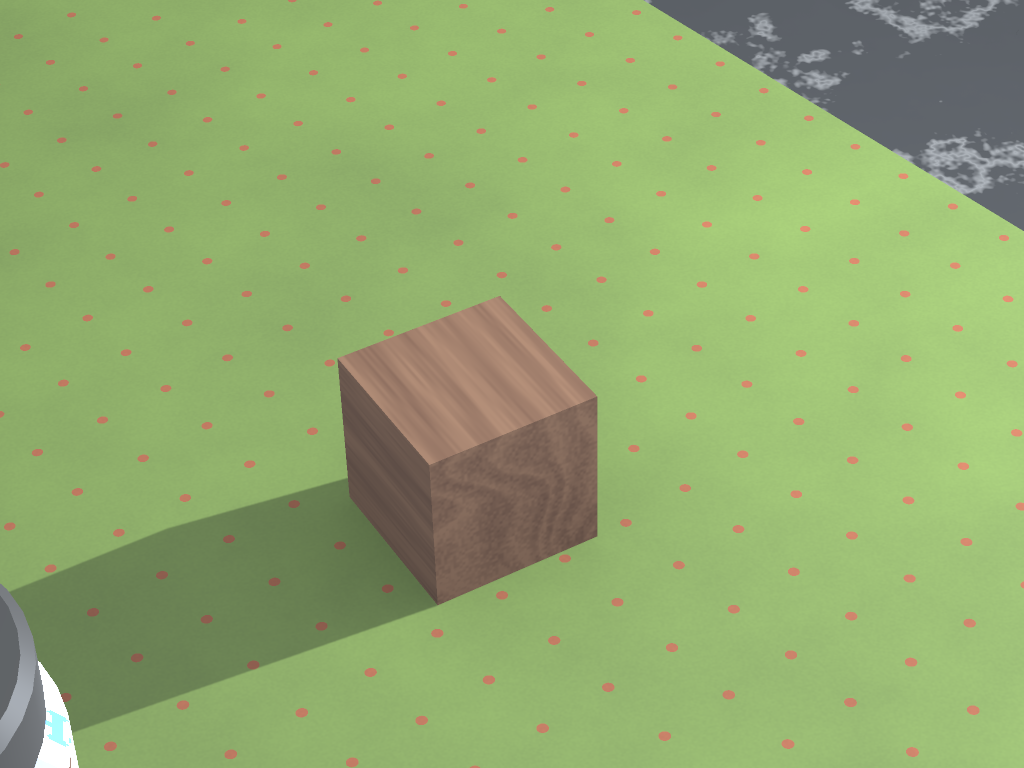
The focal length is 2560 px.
- The cube at x=470, y=448 further away than pixel x=614, y=370?
= No.
- Order pixel x=349, y=452 and pixel x=57, y=23 by distance to the camera: which is closest?
= pixel x=349, y=452
- What distance is pixel x=183, y=404 from the camera at in centimetres? Number only.
= 57.1
- Looking at this photo, would you say pixel x=780, y=29 is nearer to the camera than pixel x=476, y=506?
= No.
- Less than 50 cm from the camera: is that where pixel x=653, y=148 is?
= No.
